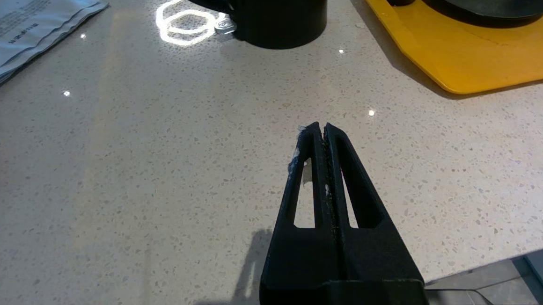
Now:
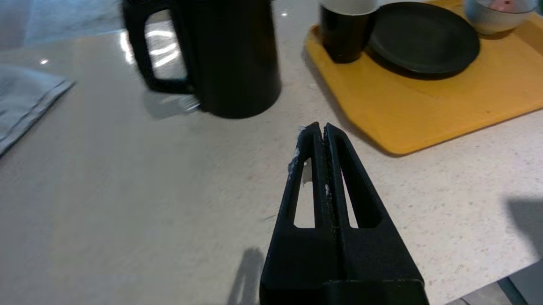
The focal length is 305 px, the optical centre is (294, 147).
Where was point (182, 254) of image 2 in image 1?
[207, 172]
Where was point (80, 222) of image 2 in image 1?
[101, 131]
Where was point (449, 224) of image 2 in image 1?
[518, 171]
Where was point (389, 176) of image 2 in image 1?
[445, 117]
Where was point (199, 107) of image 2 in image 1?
[235, 34]
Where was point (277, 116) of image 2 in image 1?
[320, 50]
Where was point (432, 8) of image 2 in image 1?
out of view
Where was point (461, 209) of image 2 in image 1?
[532, 158]
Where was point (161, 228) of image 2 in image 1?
[186, 145]
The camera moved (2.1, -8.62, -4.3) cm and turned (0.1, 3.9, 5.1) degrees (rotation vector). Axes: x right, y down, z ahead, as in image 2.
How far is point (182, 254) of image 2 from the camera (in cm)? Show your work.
Match in image 1: (207, 172)
Lens distortion: small
Without the rotation = (207, 172) rotated by (-0.1, -3.9, -5.1) degrees = (187, 182)
Parallax in y = 182 − 254 = -72 px
Pixels from centre = 182 − 147 = 35 px
Depth = (focal length × move down − pixels from centre × move ahead) ÷ parallax = (305 × (-8.62) − 35 × (-4.3)) ÷ (-72) = (-2629.1 − (-150.5)) ÷ (-72) = -2478.6 ÷ (-72) = 34.4 cm
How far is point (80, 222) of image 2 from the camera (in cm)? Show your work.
Match in image 1: (101, 131)
Lens distortion: small
Without the rotation = (101, 131) rotated by (-0.1, -3.9, -5.1) degrees = (70, 150)
Parallax in y = 150 − 222 = -72 px
Pixels from centre = 150 − 147 = 3 px
Depth = (focal length × move down − pixels from centre × move ahead) ÷ parallax = (305 × (-8.62) − 3 × (-4.3)) ÷ (-72) = (-2629.1 − (-12.9)) ÷ (-72) = -2616.2 ÷ (-72) = 36.3 cm
